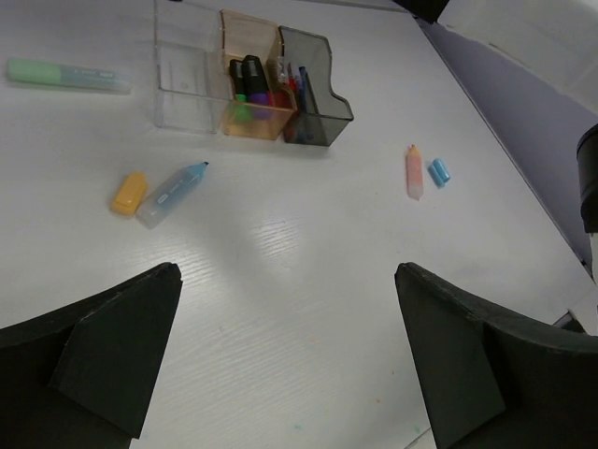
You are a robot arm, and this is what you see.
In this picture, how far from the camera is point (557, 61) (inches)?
about 9.7 in
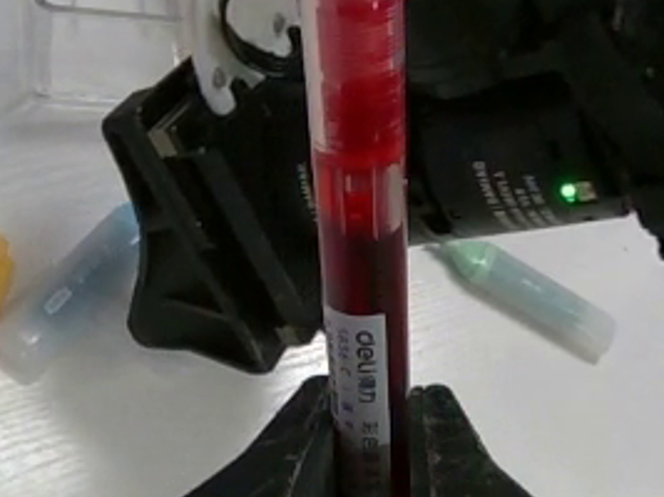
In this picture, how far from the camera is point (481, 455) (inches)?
about 4.2 in
